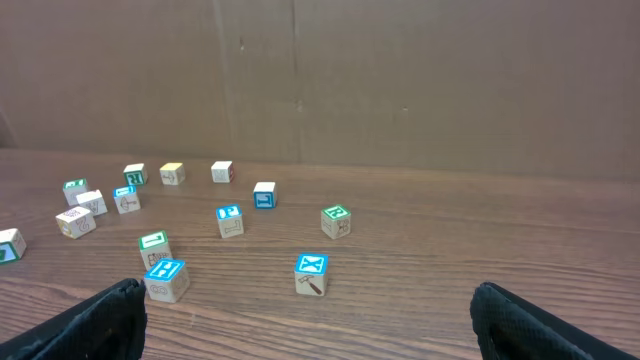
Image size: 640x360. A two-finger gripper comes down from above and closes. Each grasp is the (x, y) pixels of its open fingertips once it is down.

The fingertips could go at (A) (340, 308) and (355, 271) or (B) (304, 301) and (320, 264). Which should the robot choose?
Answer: B

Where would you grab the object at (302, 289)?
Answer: [[288, 278], [338, 285]]

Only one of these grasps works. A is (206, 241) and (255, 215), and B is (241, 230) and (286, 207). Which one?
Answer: A

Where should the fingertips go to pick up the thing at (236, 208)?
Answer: [[211, 230], [250, 222]]

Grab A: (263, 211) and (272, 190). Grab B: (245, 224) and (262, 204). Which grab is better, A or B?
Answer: A

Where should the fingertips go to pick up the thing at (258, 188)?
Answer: [[242, 209], [285, 191]]

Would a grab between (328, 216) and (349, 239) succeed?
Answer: Yes

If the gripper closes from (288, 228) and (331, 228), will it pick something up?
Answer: No

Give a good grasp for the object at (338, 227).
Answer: [[314, 227], [357, 227]]

